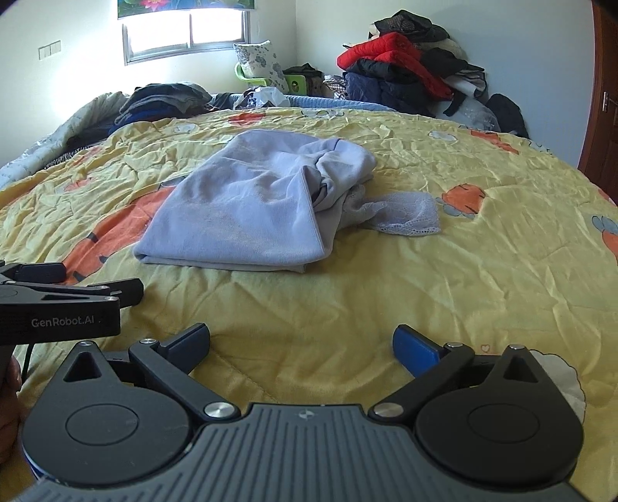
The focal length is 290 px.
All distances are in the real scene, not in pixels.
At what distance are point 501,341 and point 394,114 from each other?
66.8cm

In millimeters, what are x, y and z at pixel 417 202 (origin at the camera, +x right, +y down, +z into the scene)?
(104, -52, 249)

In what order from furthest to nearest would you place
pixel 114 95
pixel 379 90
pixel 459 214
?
pixel 379 90
pixel 114 95
pixel 459 214

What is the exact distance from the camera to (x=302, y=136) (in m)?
0.36

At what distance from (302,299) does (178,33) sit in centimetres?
252.6

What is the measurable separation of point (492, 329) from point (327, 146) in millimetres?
274

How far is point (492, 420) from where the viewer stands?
0.04m

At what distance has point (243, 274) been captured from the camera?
19.0 centimetres

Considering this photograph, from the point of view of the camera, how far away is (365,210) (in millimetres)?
220

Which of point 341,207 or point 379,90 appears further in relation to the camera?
point 379,90

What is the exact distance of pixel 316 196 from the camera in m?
0.20

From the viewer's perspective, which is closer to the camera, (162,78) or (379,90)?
(379,90)

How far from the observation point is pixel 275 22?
207.8 centimetres

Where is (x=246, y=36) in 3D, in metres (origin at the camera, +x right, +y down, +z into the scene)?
(-0.529, -2.006, 1.986)

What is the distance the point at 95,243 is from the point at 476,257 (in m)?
0.35

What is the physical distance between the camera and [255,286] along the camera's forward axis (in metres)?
0.18

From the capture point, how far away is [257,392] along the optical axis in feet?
0.41

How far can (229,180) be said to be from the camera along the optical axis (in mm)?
264

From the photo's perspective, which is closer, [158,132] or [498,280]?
[498,280]

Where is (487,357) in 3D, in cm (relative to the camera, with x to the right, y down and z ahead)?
(6.2, 3.4, 8.0)

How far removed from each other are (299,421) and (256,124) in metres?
0.62

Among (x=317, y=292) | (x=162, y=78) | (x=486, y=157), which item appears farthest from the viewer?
(x=162, y=78)
